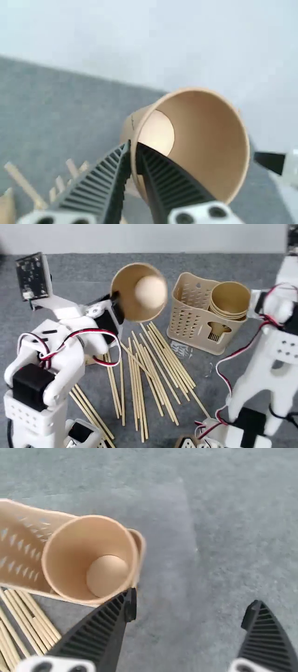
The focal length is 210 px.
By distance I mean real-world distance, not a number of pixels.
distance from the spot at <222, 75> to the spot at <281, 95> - 20.4 cm.
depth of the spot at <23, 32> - 42.8 cm.
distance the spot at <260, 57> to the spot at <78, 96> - 54.3 cm.
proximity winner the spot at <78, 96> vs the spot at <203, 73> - The spot at <78, 96>.
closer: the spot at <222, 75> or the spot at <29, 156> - The spot at <29, 156>.
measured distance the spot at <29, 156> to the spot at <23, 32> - 25.1 cm.
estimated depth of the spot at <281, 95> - 68.3 cm.
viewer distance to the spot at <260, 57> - 64.4 cm.
